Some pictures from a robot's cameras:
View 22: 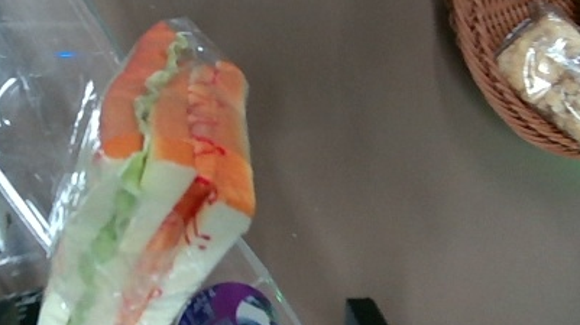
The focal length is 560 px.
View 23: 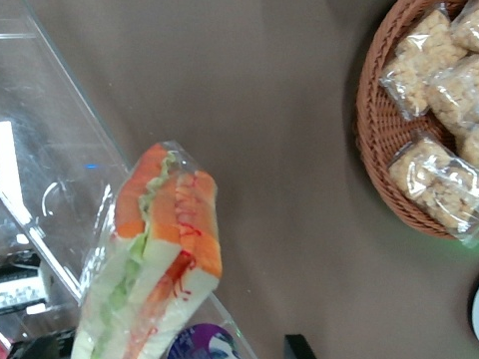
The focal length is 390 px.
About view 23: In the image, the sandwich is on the left.
